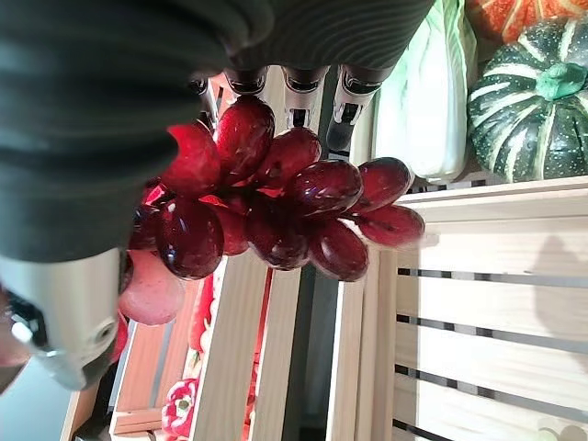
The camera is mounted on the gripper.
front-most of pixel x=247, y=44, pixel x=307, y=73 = Pixel x=247, y=44.
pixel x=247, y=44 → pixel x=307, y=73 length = 2.4 inches.
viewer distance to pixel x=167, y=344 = 27.3 inches.
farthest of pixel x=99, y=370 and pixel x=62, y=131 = Pixel x=99, y=370.
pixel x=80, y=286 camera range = 2.6 inches.
